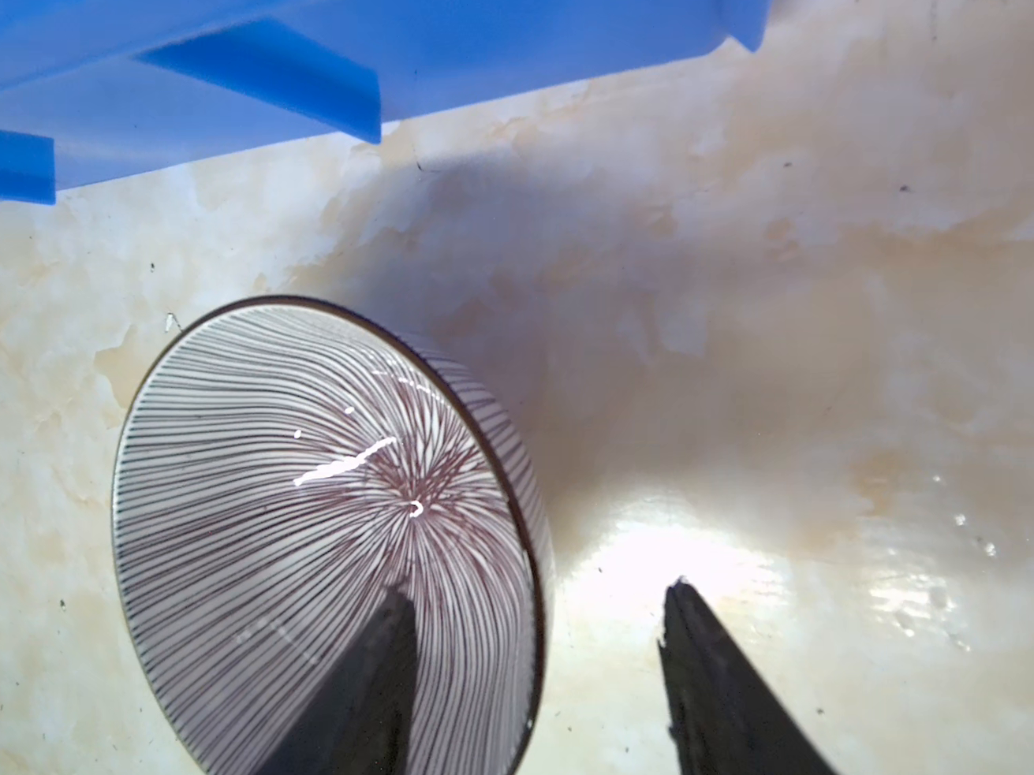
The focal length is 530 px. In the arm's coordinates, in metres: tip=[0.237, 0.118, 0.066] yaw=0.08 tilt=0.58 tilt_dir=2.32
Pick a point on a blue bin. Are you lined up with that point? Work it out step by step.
Blue bin: pixel (214, 9)
Spot straight below the gripper: (531, 615)
Gap right in the picture ≈ -0.027 m
Gap up in the picture ≈ 0.086 m
Picture right, in the arm's axes = (cos(yaw), sin(yaw)) = (cos(0.08), sin(0.08)) = (0.997, 0.080)
Picture up, in the arm's axes = (-sin(yaw), cos(yaw)) = (-0.080, 0.997)
Move = gap right * picture right + gap up * picture up = -0.027 * (0.997, 0.080) + 0.086 * (-0.080, 0.997) = (-0.034, 0.084) m
Goal = tip + move = (0.237, 0.118) + (-0.034, 0.084) = (0.203, 0.202) m
Distance to move = sqrt((-0.034)^2 + 0.084^2) = 0.091 m
Lined up (within 0.02 m)? 0.091 >= 0.02, so no
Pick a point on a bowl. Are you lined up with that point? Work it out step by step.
Bowl: pixel (325, 472)
Spot straight below the gripper: (531, 615)
Gap right in the picture ≈ -0.079 m
Gap up in the picture ≈ 0.005 m
Picture right, in the arm's axes = (cos(yaw), sin(yaw)) = (cos(0.08), sin(0.08)) = (0.997, 0.080)
Picture up, in the arm's axes = (-sin(yaw), cos(yaw)) = (-0.080, 0.997)
Move = gap right * picture right + gap up * picture up = -0.079 * (0.997, 0.080) + 0.005 * (-0.080, 0.997) = (-0.079, -0.001) m
Goal = tip + move = (0.237, 0.118) + (-0.079, -0.001) = (0.158, 0.117) m
Distance to move = sqrt((-0.079)^2 + (-0.001)^2) = 0.079 m
Lined up (within 0.02 m)? 0.079 >= 0.02, so no
